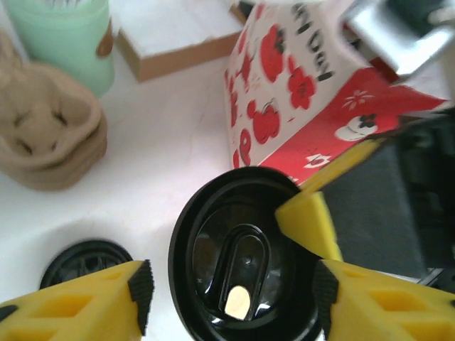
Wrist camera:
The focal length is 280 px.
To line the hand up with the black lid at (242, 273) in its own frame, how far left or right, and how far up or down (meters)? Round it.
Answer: Right by 0.01 m / down by 0.04 m.
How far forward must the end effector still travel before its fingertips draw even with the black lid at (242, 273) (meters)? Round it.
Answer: 0.04 m.
